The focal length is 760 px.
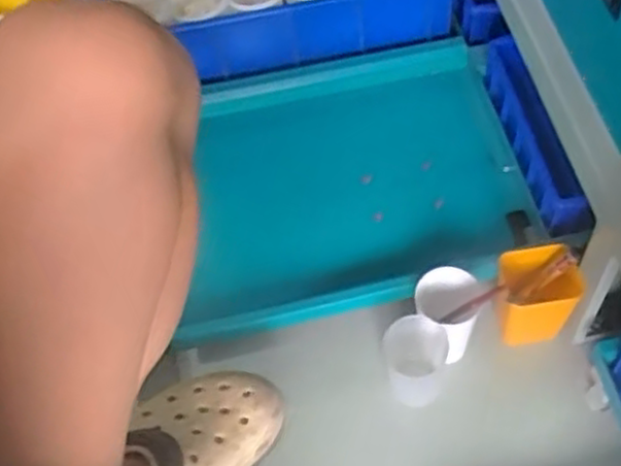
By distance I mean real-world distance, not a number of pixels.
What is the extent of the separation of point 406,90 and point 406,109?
32 millimetres

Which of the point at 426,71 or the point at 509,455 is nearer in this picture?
the point at 509,455

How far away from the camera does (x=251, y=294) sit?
75.7 centimetres

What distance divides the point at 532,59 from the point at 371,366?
1.123 feet

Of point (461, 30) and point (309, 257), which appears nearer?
point (309, 257)

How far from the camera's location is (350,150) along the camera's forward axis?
2.769ft

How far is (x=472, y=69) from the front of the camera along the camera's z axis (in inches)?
35.03

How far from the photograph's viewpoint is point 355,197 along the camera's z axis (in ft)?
2.650

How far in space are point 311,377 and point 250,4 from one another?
41.0 centimetres

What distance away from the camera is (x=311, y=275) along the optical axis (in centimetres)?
76.7

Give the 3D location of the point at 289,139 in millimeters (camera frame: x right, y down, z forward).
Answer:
(-21, -102, 858)

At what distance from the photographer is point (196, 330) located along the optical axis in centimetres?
74.4

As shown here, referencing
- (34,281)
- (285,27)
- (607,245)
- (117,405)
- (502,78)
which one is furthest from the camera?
(285,27)

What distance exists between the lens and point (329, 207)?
803 mm

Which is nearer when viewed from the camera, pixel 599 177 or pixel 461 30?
pixel 599 177

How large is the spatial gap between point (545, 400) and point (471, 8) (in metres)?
0.445

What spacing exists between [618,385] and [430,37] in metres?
0.460

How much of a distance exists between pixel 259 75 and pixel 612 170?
0.451 metres

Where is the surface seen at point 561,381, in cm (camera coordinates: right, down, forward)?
(25.7, 15.2, 74.5)

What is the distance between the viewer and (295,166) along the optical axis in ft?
2.731

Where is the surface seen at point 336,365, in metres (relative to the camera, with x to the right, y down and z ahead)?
(0.026, 0.136, 0.772)

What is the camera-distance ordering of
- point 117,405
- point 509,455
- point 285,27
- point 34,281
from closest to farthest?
point 34,281 < point 117,405 < point 509,455 < point 285,27

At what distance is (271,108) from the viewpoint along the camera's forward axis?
88.9cm
